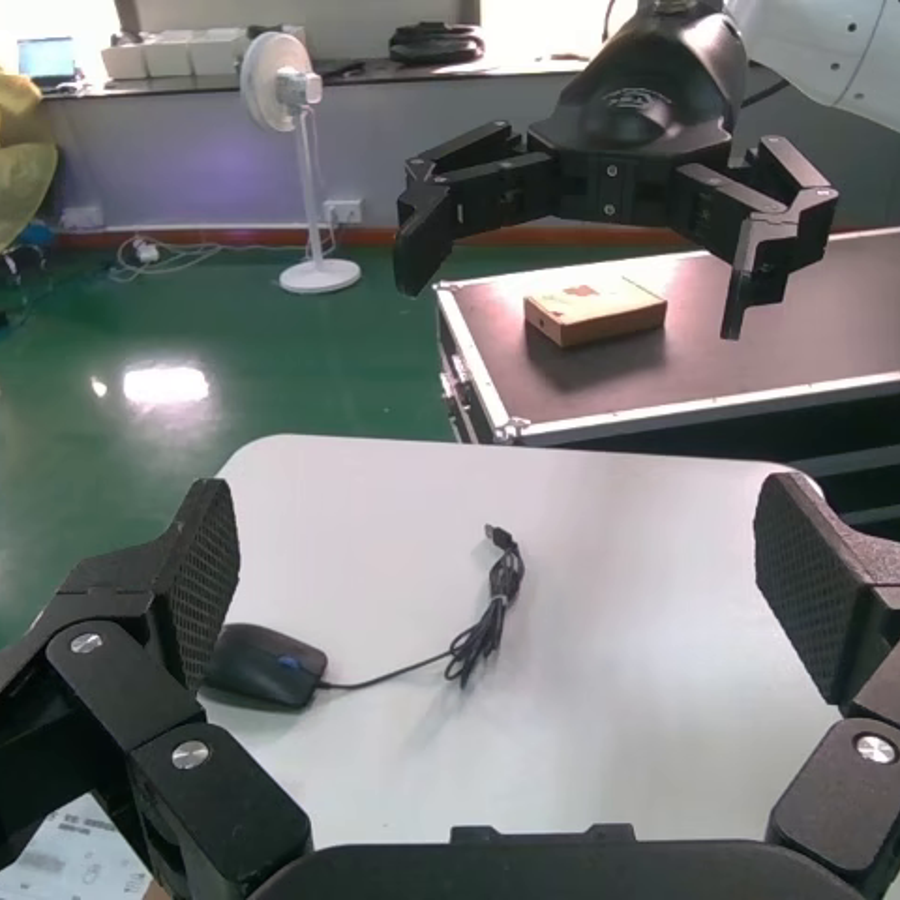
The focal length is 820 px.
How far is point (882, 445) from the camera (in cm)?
150.7
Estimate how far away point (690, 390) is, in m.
1.429
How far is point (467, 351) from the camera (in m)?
1.590
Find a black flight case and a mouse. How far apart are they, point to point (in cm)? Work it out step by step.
Black flight case: pixel (846, 338), depth ≈ 158.2 cm
Mouse: pixel (267, 664), depth ≈ 58.5 cm
Offset in the image plane ≈ 99.0 cm
Depth offset = 158.2 - 58.5 = 99.7 cm
Straight-line distance = sqrt(offset in the image plane^2 + depth offset^2) = sqrt(99.0^2 + 99.7^2) = 140.5 cm
